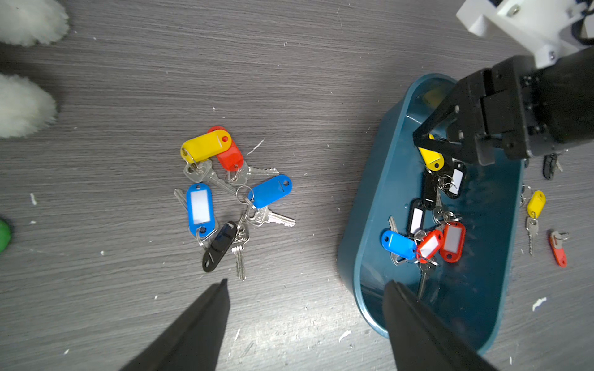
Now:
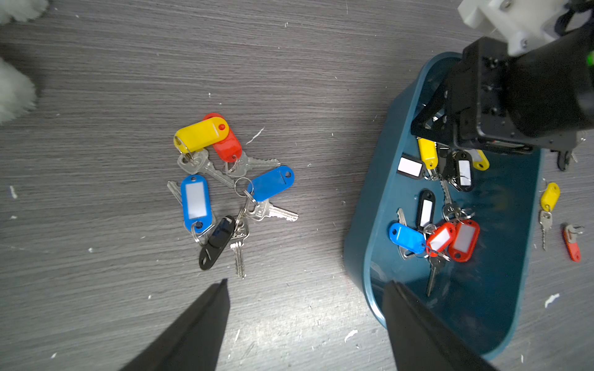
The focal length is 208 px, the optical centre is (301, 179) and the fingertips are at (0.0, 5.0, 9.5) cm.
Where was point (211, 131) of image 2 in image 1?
[215, 142]
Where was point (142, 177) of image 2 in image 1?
[151, 185]
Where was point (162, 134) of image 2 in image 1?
[170, 145]
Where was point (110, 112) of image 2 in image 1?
[123, 125]
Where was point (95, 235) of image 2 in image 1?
[107, 239]
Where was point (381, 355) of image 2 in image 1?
[374, 355]
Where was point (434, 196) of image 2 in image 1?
[424, 205]
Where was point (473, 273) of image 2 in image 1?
[461, 278]
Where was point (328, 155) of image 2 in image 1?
[323, 165]
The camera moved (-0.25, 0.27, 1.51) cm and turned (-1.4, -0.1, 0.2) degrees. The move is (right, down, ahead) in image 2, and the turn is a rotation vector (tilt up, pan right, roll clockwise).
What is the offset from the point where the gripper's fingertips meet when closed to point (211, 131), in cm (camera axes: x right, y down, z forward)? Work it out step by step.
Match in image 1: (215, 142)
Lens distortion: small
With the camera's turn undone = (215, 142) rotated by (1.4, 0.1, -0.2) degrees = (215, 137)
Shift in y = 137 − 131 = 6 px, too small to triangulate
Estimated depth ≈ 19.1 cm
Right of the camera ≈ -8.3 cm
Down from the camera ≈ -4.2 cm
Offset = (right, down, depth) − fingertips = (-8.3, -4.2, 19.1) − (0.0, 5.0, 9.5) = (-8.3, -9.2, 9.6) cm
Between the fingers? no
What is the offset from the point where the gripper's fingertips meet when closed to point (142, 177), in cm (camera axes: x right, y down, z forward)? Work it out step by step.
Match in image 1: (151, 185)
Lens distortion: small
With the camera's turn undone = (151, 185) rotated by (1.4, 0.1, -0.2) degrees = (152, 180)
Shift in x = 152 − 142 = 10 px
Pixels from centre = 152 − 301 = -149 px
Depth = (focal length × move right − pixels from centre × move ahead) / shift = (208 × (-0.25) − (-149) × 1.51) / 10 = (-52 − (-224.99)) / 10 = 172.99 / 10 = 17.3 cm
Right of the camera = (x − centre x) × depth / focal length = (142 − 301) × 17.3 / 208 = -13.2 cm
Down from the camera = (y − centre y) × depth / focal length = (177 − 179) × 17.3 / 208 = -0.2 cm
Offset = (right, down, depth) − fingertips = (-13.2, -0.2, 17.3) − (0.0, 5.0, 9.5) = (-13.2, -5.2, 7.8) cm
Between the fingers? no
